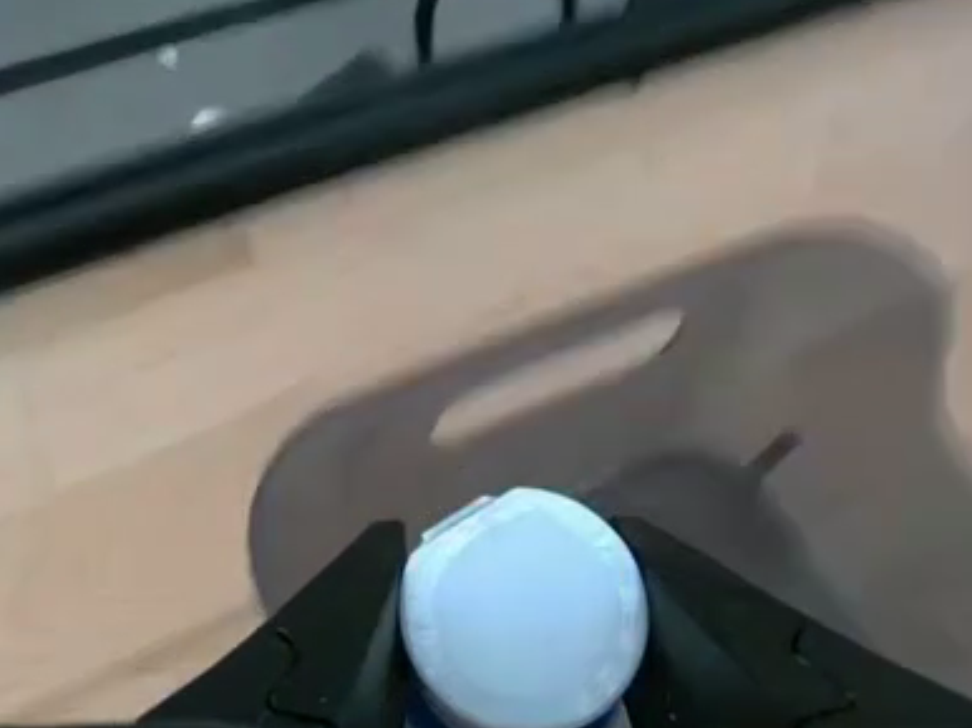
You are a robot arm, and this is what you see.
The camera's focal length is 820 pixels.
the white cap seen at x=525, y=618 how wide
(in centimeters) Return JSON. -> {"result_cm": 2.7}
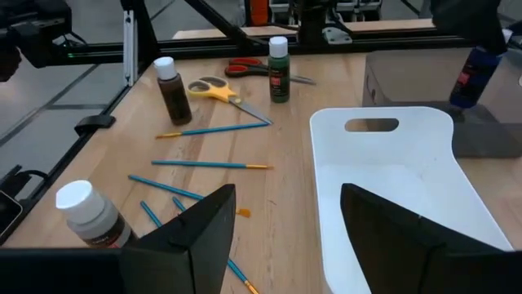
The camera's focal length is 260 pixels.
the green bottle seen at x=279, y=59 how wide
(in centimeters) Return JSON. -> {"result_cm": 3.4}
